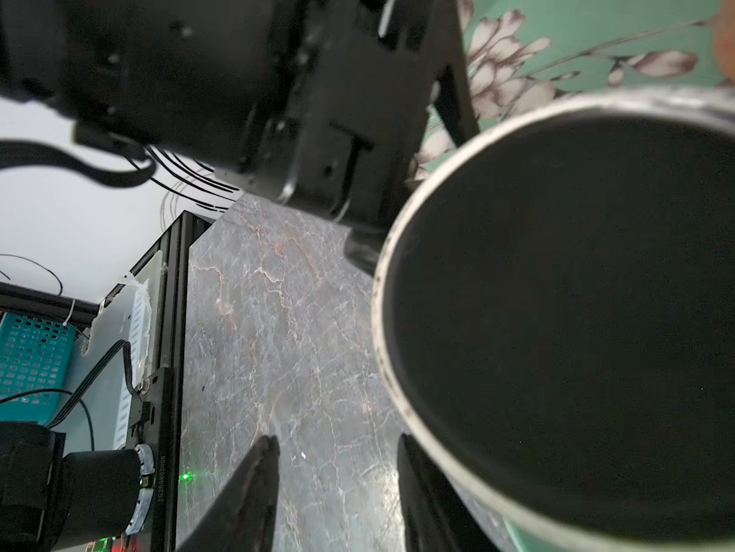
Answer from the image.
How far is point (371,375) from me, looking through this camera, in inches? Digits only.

7.4

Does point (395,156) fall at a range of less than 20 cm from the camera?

yep

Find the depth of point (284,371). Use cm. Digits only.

22.6

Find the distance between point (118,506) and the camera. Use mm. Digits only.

230

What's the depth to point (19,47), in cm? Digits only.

5.6

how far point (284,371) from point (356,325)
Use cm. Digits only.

6.9

